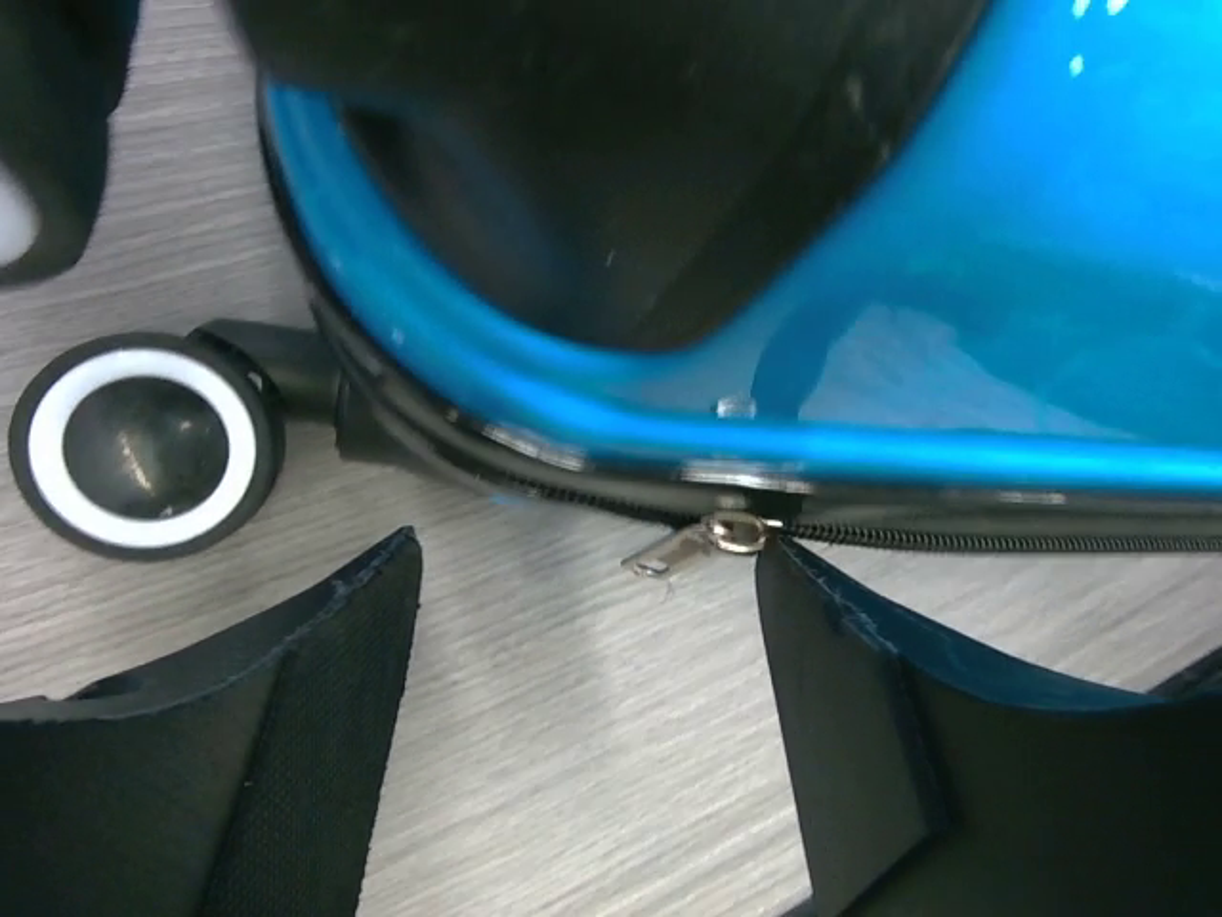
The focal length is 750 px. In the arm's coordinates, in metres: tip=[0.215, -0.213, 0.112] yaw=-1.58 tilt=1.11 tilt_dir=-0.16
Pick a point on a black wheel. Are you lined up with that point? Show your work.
Black wheel: at (146, 440)
Where the gripper would land if it went straight down: (505, 581)
Error right in the picture ≈ -0.094 m
Error up in the picture ≈ 0.028 m
Picture right, in the arm's axes = (cos(yaw), sin(yaw)) = (cos(-1.58), sin(-1.58)) = (-0.009, -1.000)
Picture up, in the arm's axes = (-sin(yaw), cos(yaw)) = (1.000, -0.009)
Move = error right * picture right + error up * picture up = -0.094 * (-0.009, -1.000) + 0.028 * (1.000, -0.009) = (0.029, 0.094) m
Target = tip + move = (0.215, -0.213) + (0.029, 0.094) = (0.244, -0.119) m
Length of the move = sqrt(0.029^2 + 0.094^2) = 0.098 m
Lined up (within 0.02 m)? 0.098 >= 0.02, so no
